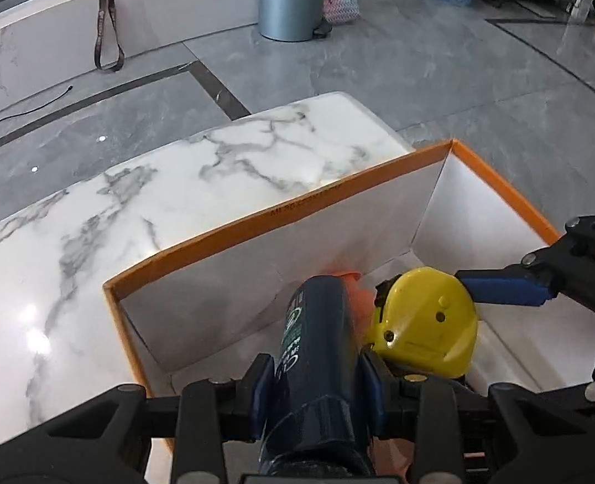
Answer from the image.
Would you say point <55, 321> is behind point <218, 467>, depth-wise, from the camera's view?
Yep
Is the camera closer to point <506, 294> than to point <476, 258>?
Yep
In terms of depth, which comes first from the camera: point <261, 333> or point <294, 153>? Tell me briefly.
Should be point <261, 333>.
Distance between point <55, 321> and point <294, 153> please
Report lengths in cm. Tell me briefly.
26.7 cm or so.
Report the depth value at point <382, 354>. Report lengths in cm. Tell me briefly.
The camera is 17.3 cm from point <382, 354>.
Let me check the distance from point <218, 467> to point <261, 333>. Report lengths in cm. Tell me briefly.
Straight line: 21.4 cm.
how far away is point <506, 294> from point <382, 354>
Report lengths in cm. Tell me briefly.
I get 6.3 cm.
